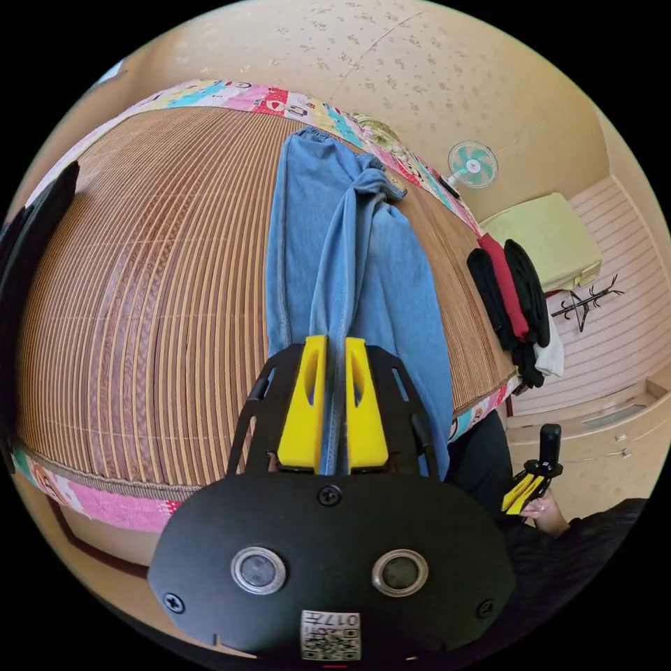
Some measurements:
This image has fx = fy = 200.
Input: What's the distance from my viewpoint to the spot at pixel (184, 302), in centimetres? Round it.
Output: Around 16 cm
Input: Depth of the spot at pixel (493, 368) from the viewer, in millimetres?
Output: Around 466 mm
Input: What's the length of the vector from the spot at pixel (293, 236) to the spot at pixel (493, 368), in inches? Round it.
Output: Around 24 in
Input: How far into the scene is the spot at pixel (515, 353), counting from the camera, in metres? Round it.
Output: Around 0.59 m
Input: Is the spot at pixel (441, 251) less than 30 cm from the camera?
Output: No
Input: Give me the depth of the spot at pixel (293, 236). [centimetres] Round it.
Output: Around 23 cm
